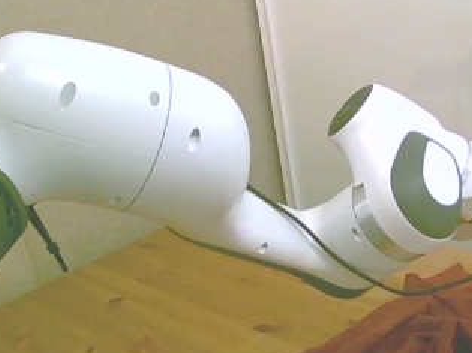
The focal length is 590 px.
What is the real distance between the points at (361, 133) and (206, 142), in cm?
16.4
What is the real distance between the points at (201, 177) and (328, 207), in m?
0.153
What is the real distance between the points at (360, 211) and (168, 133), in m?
0.188
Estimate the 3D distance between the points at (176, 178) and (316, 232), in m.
0.186
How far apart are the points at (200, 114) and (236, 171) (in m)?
0.136
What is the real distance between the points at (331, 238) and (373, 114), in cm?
12.6
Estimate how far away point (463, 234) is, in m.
0.706
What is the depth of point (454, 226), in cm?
69.8
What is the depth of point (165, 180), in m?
0.444
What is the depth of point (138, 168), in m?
0.431
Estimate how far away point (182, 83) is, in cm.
45.1
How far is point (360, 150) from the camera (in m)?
0.551
